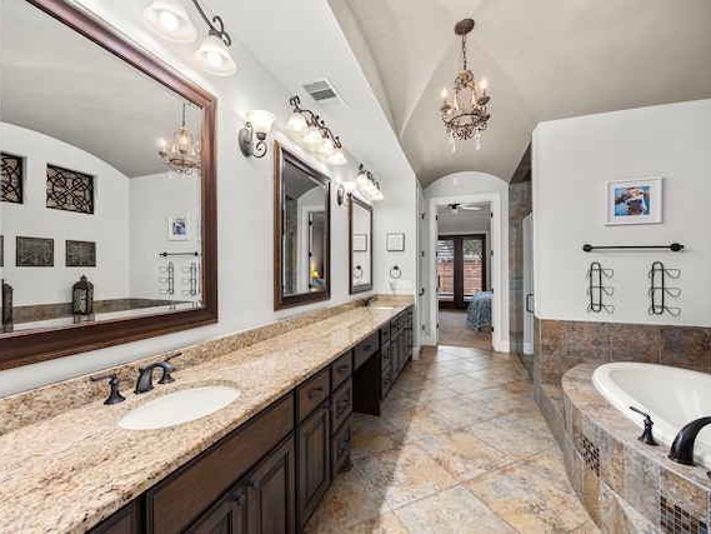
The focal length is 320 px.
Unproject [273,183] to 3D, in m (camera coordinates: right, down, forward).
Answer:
(-0.53, -0.54, 2.08)

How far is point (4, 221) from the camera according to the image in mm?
890

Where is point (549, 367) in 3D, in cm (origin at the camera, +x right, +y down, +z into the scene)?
(165, 85, 277)

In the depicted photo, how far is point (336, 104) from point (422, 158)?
1.96 m

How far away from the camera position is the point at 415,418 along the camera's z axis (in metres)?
2.70

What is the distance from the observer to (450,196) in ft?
16.4

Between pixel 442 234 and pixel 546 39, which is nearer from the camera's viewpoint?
pixel 546 39

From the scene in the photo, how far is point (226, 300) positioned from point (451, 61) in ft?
7.96

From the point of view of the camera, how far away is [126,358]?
1204 millimetres

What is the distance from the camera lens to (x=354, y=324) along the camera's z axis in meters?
2.57

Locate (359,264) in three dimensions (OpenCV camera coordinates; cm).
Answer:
(4, -3, 376)

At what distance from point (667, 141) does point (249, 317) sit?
3344 mm

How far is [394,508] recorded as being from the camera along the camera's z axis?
5.59 ft

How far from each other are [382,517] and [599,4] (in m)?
3.16

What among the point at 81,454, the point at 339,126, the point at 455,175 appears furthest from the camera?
the point at 455,175

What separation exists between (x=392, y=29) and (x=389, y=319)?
217 centimetres

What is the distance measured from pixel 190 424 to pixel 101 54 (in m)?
1.29

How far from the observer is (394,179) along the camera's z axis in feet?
14.5

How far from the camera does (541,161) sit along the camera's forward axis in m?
2.83

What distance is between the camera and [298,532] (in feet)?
4.40

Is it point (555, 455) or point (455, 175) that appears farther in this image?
point (455, 175)

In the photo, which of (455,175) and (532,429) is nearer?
(532,429)

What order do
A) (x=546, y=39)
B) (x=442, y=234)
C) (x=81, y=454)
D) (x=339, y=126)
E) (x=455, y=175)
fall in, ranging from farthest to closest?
(x=442, y=234) > (x=455, y=175) > (x=339, y=126) > (x=546, y=39) > (x=81, y=454)
